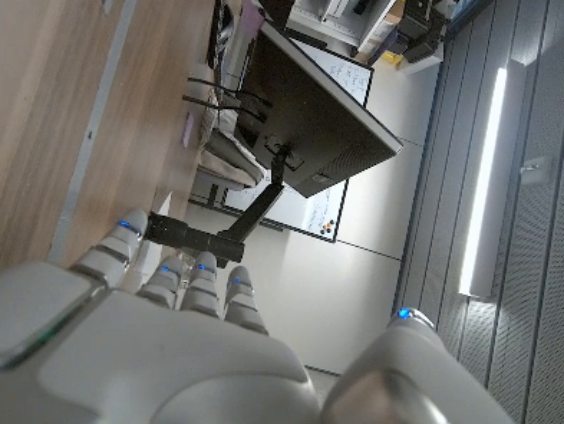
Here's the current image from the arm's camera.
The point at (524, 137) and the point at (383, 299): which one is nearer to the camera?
The point at (524, 137)
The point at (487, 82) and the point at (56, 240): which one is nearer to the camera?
The point at (56, 240)
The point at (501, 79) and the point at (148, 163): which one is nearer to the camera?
The point at (148, 163)
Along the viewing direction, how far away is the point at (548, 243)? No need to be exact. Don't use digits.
One hundred fifty centimetres
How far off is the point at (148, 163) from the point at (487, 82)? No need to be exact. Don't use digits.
Two hundred thirty-seven centimetres
